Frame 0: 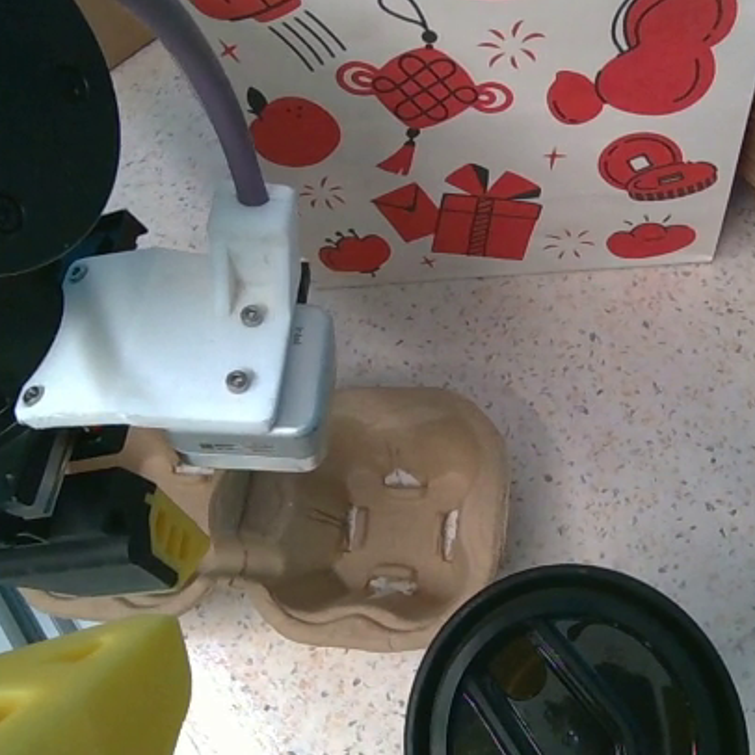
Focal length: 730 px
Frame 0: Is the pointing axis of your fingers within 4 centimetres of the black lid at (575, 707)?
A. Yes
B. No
B.
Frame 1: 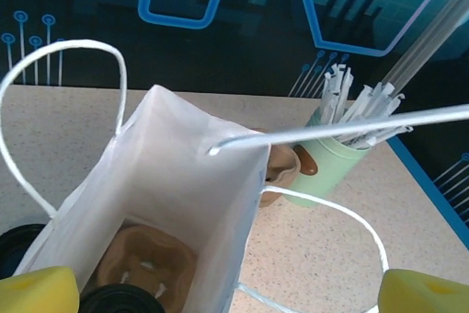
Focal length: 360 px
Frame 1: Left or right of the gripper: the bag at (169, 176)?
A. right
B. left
B.
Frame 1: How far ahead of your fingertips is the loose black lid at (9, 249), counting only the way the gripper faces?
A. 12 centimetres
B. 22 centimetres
B.
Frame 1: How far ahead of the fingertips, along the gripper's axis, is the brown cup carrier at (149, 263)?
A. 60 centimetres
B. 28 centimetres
B.
